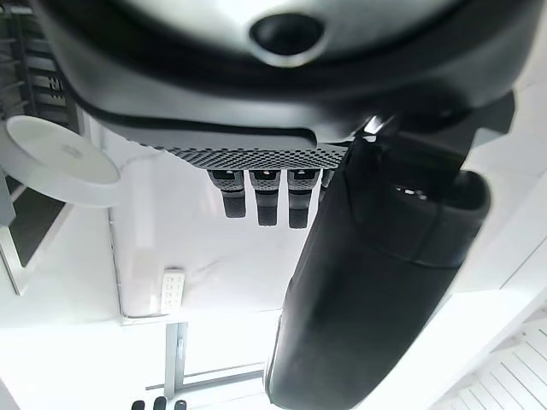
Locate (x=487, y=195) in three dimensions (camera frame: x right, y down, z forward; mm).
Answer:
(43, -4, 54)

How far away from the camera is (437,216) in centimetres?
5.3

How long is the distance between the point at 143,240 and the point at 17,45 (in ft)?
1.783

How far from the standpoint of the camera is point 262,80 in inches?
1.99

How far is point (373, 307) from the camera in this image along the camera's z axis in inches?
2.53

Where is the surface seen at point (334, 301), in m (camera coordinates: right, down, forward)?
(0.013, 0.022, 0.066)

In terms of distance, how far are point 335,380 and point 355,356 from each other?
0.012 meters

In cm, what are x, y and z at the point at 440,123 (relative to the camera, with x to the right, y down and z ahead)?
(3.3, -1.9, 5.4)

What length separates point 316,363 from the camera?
0.248 feet

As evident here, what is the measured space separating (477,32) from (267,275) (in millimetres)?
1110

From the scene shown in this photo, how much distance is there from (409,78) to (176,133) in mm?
52

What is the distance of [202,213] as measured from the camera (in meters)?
0.829

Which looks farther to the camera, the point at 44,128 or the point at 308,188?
the point at 44,128

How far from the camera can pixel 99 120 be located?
0.060 metres

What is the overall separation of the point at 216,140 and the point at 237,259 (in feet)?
3.157

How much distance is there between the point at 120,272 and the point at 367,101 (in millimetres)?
982

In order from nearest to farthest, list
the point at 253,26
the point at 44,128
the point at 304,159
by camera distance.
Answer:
the point at 253,26, the point at 304,159, the point at 44,128

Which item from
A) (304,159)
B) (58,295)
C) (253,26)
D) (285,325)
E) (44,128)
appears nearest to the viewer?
(253,26)

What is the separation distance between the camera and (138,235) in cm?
79.0

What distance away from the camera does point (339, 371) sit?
7.5 centimetres

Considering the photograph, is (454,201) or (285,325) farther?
(285,325)

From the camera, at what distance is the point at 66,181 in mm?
348

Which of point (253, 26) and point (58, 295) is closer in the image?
point (253, 26)
